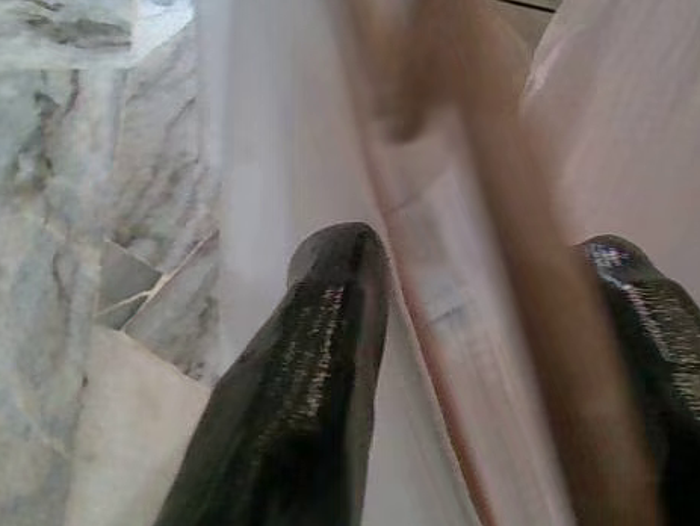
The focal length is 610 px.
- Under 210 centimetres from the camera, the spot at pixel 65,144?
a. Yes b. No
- a
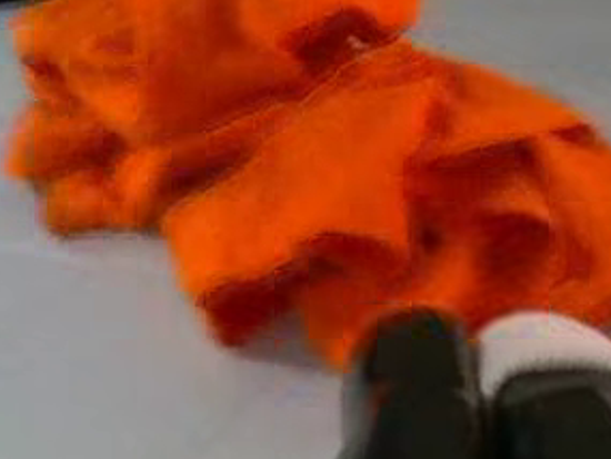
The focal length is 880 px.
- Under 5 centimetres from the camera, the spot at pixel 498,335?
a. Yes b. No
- b
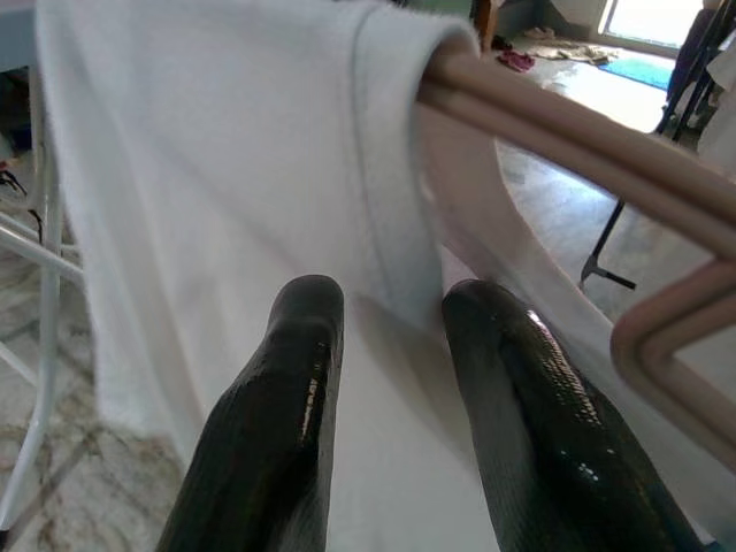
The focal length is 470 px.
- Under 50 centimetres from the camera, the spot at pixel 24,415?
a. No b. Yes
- a
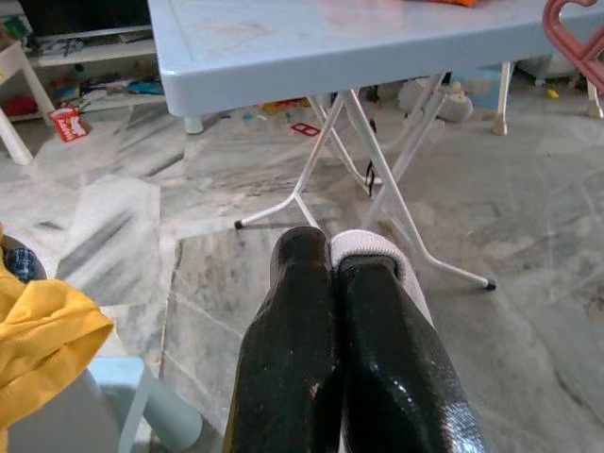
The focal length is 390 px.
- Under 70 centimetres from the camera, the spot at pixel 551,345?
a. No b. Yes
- a
